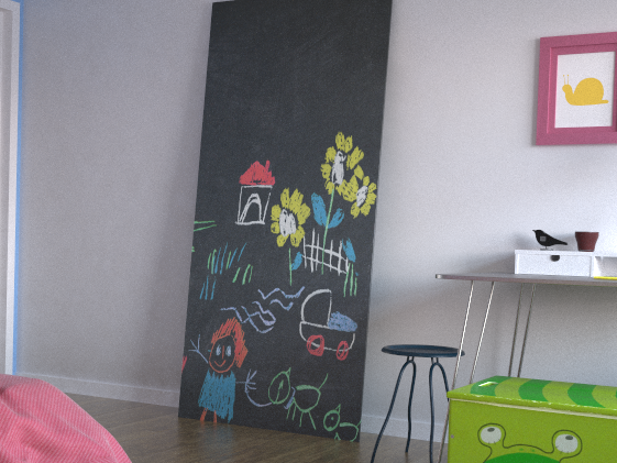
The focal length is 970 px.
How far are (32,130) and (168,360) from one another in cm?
154

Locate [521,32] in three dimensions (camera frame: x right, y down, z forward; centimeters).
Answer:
(89, -83, 411)

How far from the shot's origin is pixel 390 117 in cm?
438

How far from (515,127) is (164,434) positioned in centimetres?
199

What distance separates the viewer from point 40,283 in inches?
211

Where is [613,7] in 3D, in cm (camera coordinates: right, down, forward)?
(121, -89, 394)

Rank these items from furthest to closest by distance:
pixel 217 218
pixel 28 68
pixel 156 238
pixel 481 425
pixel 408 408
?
pixel 28 68, pixel 156 238, pixel 217 218, pixel 408 408, pixel 481 425

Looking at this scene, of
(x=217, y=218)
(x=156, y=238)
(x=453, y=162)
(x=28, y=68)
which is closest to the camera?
(x=453, y=162)

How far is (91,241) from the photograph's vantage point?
5.18 metres

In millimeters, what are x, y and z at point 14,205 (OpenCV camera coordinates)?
(-1632, -145, 5394)

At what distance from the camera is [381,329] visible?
4.38 m

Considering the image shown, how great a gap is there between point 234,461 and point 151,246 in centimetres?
161

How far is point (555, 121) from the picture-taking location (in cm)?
403

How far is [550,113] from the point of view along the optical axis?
159 inches

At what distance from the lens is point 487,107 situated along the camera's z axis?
13.7ft

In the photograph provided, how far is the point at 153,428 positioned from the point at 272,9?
2.02 metres

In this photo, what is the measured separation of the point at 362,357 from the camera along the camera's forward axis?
13.8ft

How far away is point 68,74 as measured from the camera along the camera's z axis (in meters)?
5.29

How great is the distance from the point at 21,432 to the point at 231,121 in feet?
8.03

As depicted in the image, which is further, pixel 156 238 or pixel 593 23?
pixel 156 238

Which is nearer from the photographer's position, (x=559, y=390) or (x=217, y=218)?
(x=559, y=390)

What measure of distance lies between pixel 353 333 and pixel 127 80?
1884mm

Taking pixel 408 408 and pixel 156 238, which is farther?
pixel 156 238
